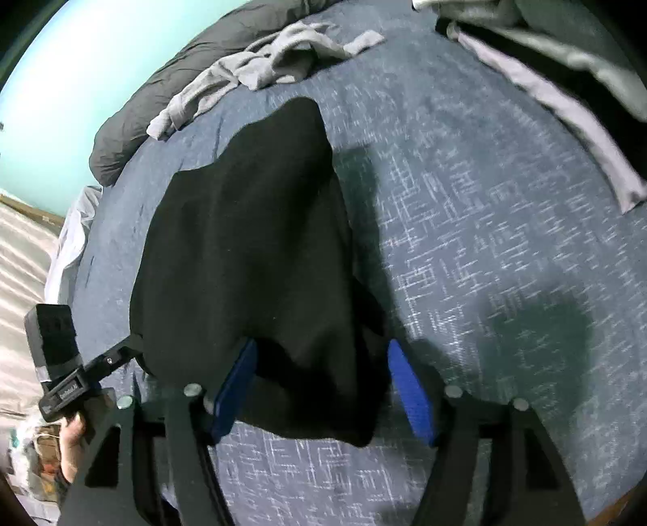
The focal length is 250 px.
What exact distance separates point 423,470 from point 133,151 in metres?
1.285

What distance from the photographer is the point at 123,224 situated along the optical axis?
0.506m

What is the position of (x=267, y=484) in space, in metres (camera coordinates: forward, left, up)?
(0.143, 0.044, -0.165)

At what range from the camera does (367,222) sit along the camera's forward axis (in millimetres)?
180

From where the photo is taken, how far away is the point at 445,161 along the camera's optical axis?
0.528 ft

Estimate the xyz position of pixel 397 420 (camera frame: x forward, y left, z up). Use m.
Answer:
(0.122, -0.043, -0.083)

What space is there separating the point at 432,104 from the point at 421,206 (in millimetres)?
128

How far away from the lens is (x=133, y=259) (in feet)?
1.267

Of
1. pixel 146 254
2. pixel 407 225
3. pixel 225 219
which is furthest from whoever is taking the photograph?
pixel 146 254

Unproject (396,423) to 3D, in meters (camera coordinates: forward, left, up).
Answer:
(0.121, -0.043, -0.085)

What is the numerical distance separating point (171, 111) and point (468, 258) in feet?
2.368

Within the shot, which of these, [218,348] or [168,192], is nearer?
[218,348]

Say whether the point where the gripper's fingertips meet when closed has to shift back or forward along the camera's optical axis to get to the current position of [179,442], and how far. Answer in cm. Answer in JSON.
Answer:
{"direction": "back", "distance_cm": 8.2}

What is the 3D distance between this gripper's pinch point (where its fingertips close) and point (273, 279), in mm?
44

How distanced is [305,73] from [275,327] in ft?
1.268

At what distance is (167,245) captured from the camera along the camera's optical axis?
176 mm

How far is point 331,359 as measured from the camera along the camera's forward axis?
11.8cm

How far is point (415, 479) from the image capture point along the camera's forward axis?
0.329 ft

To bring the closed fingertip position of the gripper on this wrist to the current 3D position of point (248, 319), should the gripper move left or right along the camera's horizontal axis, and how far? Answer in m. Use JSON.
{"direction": "left", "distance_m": 0.040}

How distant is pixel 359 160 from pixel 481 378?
0.638ft

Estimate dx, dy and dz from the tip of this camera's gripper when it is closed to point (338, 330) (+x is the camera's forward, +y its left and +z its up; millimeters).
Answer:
(-11, -7, 11)

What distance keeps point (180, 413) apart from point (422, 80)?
1.100 feet

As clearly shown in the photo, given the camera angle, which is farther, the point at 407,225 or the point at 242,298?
the point at 407,225

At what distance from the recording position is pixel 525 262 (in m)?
0.110

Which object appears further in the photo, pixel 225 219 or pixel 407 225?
pixel 407 225

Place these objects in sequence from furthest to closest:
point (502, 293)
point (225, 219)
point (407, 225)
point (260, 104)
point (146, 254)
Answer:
point (260, 104) → point (146, 254) → point (407, 225) → point (225, 219) → point (502, 293)

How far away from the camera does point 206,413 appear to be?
0.066 meters
